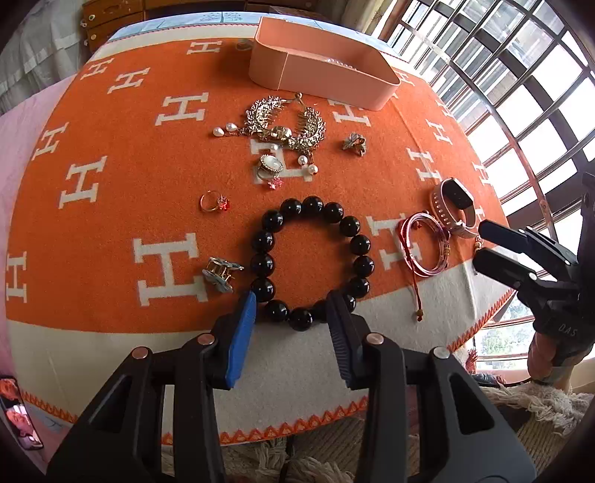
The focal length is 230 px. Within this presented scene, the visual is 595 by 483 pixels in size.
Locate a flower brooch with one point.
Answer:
(355, 143)

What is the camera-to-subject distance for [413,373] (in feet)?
0.205

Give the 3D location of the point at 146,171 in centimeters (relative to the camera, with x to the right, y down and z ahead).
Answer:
(-11.2, -4.8, 14.7)

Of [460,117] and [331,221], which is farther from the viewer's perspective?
[460,117]

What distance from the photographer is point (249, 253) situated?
0.146 m

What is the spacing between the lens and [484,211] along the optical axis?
0.796ft

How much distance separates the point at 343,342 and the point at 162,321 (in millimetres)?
106

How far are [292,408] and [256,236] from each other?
0.378 feet

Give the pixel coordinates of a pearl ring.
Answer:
[269,165]

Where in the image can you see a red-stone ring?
(214,203)

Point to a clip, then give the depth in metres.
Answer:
(221, 275), 0.129 metres

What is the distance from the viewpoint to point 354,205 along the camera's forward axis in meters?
0.179

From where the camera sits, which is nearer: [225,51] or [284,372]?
[284,372]

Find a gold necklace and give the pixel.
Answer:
(284, 126)

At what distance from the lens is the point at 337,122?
212 millimetres

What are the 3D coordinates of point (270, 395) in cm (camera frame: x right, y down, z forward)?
(-1.3, 10.1, 11.6)

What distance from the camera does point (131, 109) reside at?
0.162m

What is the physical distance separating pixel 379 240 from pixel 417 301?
6.2 cm

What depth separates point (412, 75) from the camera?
35.0cm

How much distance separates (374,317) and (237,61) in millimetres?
312

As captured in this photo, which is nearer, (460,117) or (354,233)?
(354,233)

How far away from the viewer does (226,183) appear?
159 millimetres

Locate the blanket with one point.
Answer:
(111, 208)
